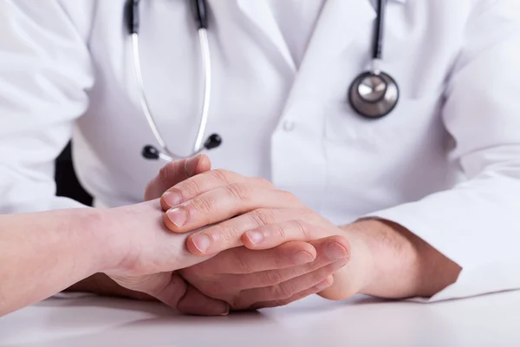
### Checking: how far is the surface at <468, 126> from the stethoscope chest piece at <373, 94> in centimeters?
Close to 8.8 cm.

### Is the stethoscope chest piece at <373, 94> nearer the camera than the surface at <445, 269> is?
no

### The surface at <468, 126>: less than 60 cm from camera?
no

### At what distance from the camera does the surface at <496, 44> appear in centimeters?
Close to 91.6 cm.

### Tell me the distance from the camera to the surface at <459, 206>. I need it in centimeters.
Roughly 82.0 cm from the viewpoint.

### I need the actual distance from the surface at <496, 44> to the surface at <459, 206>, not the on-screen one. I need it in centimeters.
Straight line: 17.8 cm.

